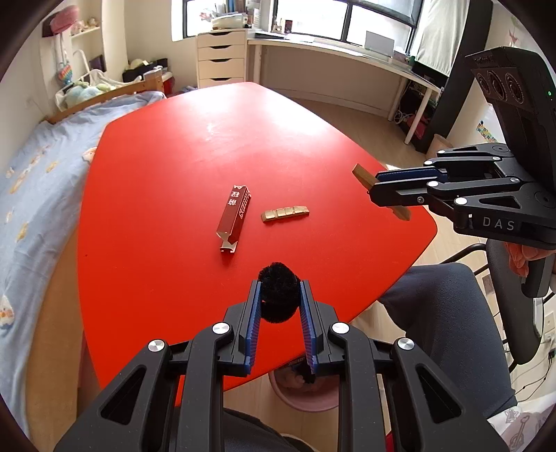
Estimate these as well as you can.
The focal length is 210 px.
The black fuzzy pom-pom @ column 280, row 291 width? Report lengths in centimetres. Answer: About 2 centimetres, judging by the image.
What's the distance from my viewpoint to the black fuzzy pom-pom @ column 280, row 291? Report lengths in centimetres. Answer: Roughly 11 centimetres.
